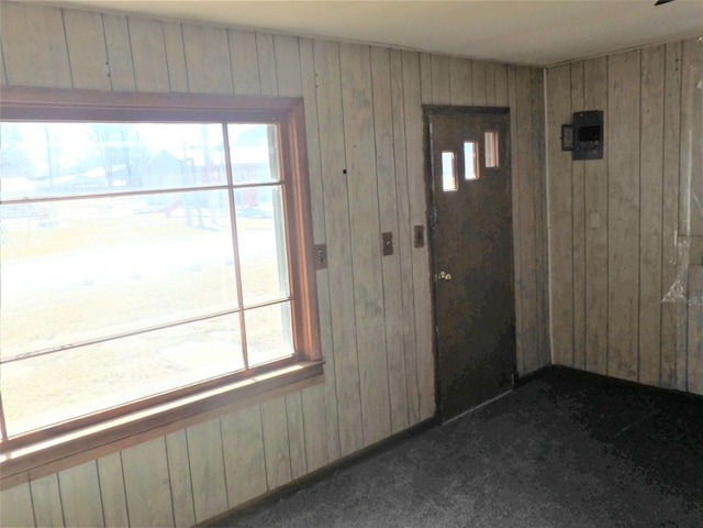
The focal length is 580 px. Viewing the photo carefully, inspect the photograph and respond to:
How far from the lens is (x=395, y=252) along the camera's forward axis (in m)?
3.29

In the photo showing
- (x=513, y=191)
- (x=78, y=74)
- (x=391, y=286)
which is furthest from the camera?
(x=513, y=191)

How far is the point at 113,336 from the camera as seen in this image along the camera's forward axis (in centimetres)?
236

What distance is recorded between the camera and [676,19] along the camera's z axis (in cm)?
291

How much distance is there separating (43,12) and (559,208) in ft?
11.2

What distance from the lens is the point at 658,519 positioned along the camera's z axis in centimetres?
254

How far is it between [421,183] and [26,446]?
7.61 feet

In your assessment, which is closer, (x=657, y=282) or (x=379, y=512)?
(x=379, y=512)

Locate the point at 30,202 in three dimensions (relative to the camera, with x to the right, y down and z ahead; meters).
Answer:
(-1.18, -0.22, 2.14)

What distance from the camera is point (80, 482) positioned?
225 cm

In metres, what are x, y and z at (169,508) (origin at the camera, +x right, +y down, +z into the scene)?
(-0.78, 1.05, 2.51)

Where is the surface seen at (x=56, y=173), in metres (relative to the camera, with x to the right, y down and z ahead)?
(-1.10, -0.34, 2.18)

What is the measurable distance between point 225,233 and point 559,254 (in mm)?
2644

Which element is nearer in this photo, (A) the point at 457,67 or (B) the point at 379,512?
(B) the point at 379,512

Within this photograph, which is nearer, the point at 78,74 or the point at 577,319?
the point at 78,74

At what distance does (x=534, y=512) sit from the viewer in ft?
8.71

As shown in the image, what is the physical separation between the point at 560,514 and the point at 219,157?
2215 millimetres

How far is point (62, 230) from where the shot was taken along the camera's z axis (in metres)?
2.22

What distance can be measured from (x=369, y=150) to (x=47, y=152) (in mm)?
1567

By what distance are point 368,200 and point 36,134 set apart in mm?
1605

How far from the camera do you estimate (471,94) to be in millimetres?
3619

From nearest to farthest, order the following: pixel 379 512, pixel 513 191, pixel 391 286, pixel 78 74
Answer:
pixel 78 74, pixel 379 512, pixel 391 286, pixel 513 191

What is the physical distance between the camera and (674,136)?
3.58 meters
